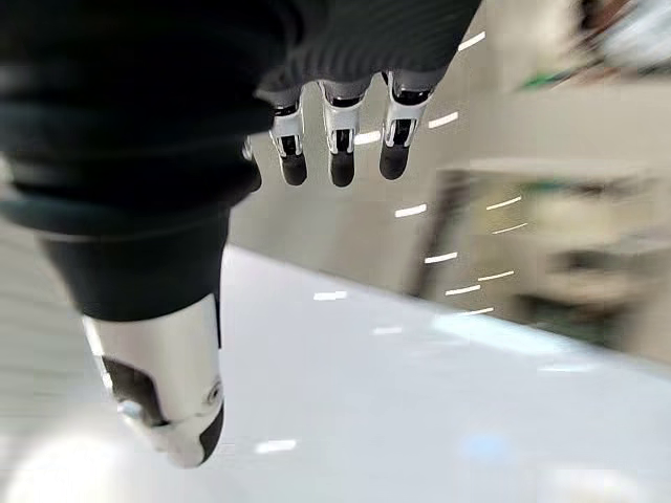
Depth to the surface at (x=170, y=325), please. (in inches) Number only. 2.6
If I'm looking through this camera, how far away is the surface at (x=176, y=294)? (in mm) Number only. 63
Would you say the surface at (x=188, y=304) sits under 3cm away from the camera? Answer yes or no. No
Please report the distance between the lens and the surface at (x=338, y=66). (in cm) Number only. 8.5
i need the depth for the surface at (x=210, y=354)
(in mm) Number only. 79
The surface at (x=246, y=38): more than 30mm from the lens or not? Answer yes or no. Yes
